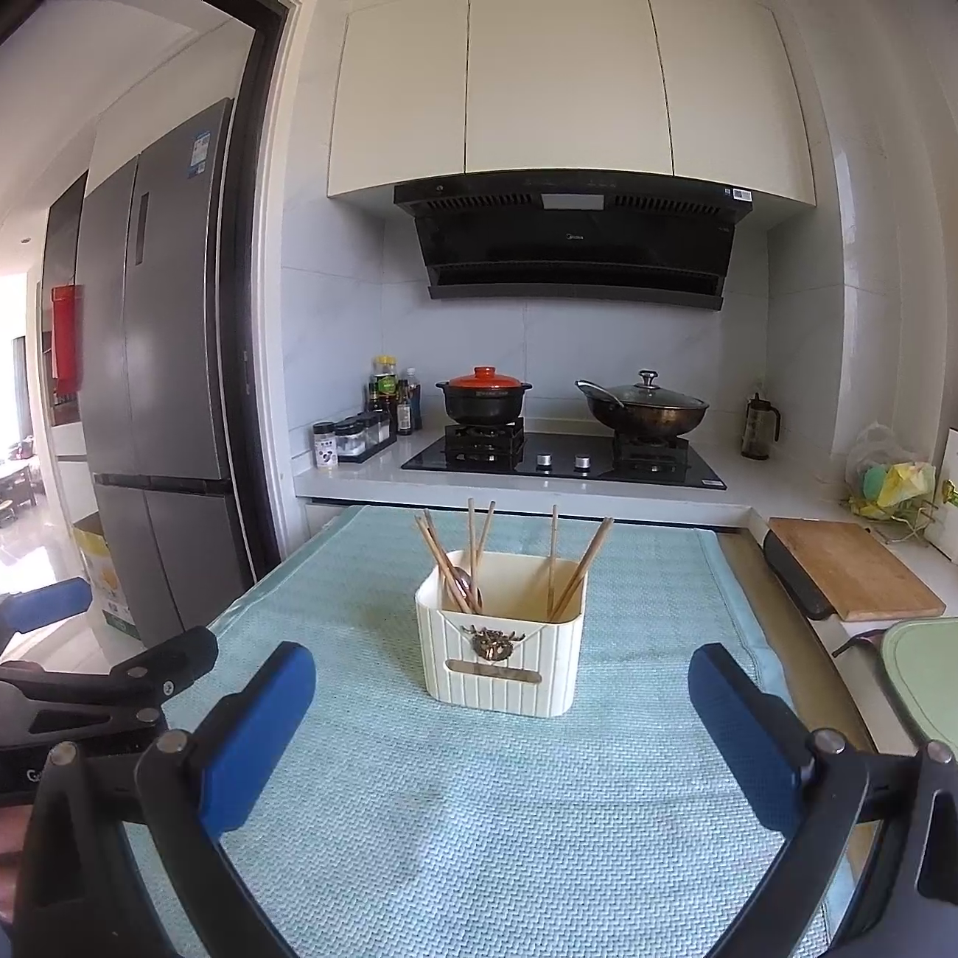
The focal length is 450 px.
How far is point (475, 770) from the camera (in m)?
0.370
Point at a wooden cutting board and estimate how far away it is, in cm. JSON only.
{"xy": [857, 573], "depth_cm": 51.2}
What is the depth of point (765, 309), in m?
1.155
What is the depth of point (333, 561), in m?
0.741
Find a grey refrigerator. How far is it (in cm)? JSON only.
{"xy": [152, 397], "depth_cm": 95.5}
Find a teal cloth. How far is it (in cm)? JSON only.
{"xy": [410, 823], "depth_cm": 30.7}
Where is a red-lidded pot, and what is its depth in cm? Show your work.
Position in the image: (488, 397)
Opposite edges: (444, 396), (523, 396)
Size in the image = 523 - 444 = 79 px
Actual size ≈ 20.2 cm
Distance from the camera = focal length × actual size / size in the image = 450 × 20.2 / 79 = 115.1 cm
